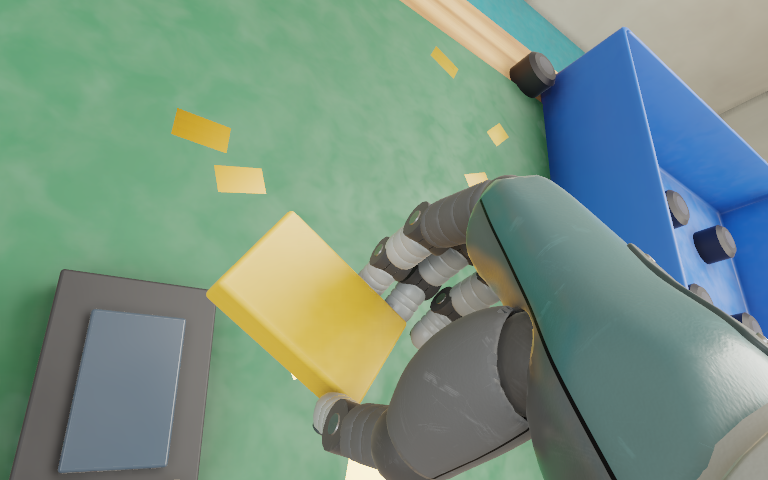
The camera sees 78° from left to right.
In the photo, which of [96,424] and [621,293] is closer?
[621,293]

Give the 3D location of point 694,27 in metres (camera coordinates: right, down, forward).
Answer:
(1.861, -1.273, 2.836)

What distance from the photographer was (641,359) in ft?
0.238

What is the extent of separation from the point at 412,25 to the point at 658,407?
63.9 centimetres

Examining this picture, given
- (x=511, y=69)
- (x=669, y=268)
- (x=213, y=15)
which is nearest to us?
(x=213, y=15)

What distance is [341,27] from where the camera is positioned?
0.540 metres

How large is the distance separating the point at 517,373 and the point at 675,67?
372.9cm

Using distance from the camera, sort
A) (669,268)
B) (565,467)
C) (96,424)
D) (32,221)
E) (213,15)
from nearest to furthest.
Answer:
(565,467), (96,424), (32,221), (213,15), (669,268)

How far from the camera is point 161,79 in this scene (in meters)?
0.384

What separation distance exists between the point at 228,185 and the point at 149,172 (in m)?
0.059

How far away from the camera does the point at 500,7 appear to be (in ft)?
8.362

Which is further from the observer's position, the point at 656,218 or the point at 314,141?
the point at 656,218

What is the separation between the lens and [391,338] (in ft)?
0.645

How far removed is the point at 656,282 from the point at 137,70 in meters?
0.403

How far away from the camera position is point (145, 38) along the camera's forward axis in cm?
38.9

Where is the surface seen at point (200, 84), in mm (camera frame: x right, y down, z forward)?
(-157, -133, 404)

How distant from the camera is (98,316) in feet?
0.885

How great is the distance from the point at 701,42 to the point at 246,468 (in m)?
3.587

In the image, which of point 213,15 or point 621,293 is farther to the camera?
point 213,15

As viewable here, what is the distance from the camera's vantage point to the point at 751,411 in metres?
0.065

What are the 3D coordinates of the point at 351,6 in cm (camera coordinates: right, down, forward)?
(-3.9, -27.9, 56.5)

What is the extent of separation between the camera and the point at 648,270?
0.314 feet

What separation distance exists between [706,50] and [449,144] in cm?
325.6
